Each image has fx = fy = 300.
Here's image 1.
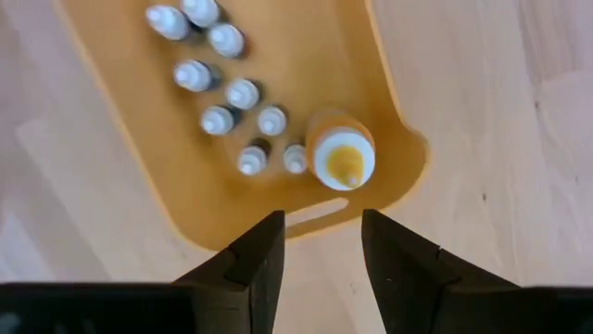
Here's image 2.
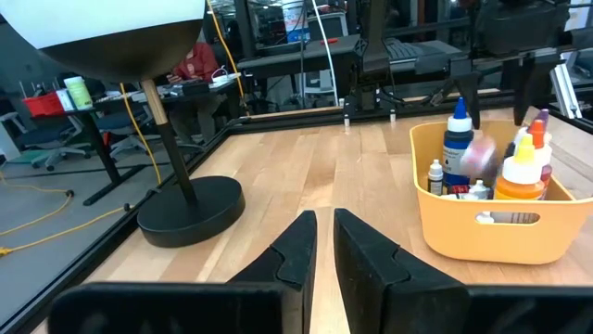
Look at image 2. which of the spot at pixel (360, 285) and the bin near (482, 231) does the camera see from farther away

the bin near (482, 231)

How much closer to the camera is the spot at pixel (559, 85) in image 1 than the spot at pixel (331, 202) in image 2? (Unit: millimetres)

210 millimetres

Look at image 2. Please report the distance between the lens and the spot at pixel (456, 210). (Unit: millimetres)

about 263 millimetres

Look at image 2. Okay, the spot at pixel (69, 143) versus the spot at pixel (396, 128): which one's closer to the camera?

the spot at pixel (396, 128)

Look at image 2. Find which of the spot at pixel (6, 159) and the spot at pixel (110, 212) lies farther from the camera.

the spot at pixel (6, 159)

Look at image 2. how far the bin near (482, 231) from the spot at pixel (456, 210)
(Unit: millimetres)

about 32 millimetres

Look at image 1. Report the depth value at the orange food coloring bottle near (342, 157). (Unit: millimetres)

about 135 millimetres

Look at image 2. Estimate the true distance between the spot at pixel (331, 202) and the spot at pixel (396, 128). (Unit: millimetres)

about 321 millimetres

